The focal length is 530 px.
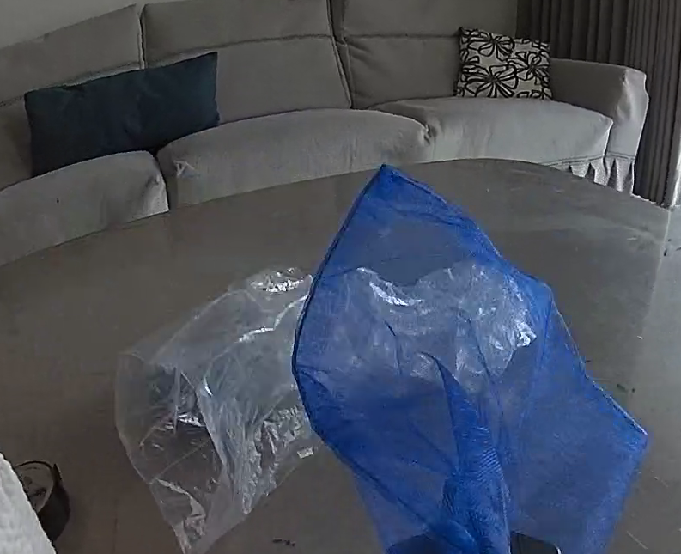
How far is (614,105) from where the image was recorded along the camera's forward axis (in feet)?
5.401

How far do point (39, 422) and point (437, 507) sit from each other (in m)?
0.308

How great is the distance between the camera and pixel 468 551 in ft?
0.251

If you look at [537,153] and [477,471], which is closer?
[477,471]

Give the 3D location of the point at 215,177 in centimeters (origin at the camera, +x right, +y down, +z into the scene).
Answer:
(-31.4, -24.9, 126.4)

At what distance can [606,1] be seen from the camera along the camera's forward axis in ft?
6.021

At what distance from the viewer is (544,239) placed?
0.483m

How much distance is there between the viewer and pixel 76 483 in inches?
9.54

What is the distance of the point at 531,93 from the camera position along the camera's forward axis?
1.847 meters

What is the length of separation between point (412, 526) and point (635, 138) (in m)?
2.047

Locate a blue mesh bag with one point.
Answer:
(459, 408)

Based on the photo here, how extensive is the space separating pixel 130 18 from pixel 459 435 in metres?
2.011

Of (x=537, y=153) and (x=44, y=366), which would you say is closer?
(x=44, y=366)

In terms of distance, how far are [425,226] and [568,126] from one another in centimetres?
171.0

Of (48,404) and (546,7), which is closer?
(48,404)

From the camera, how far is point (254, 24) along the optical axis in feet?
5.808

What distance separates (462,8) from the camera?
2.058m

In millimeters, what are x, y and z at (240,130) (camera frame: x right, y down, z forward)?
(-300, -424, 1469)
